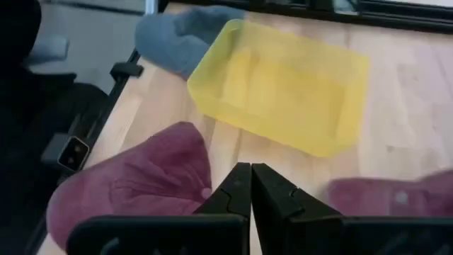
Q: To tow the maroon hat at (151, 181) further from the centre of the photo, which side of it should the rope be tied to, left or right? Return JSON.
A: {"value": "left"}
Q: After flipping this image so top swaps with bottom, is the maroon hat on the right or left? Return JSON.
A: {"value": "left"}
